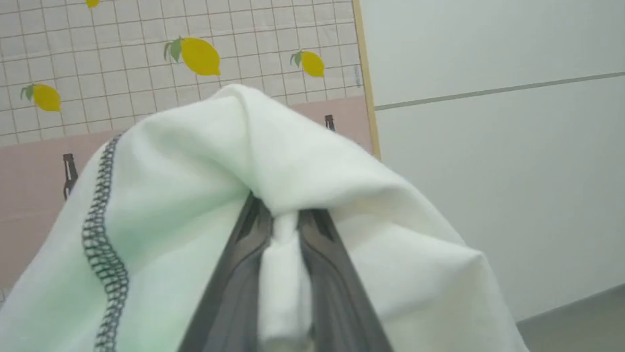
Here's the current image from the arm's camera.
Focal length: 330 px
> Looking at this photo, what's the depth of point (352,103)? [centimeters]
83.5 cm
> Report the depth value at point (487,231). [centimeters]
115.2 cm
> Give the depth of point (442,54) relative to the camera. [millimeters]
1022 mm
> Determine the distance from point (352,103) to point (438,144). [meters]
0.383 m
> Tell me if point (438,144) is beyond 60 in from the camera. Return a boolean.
false
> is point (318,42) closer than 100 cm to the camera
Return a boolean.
true
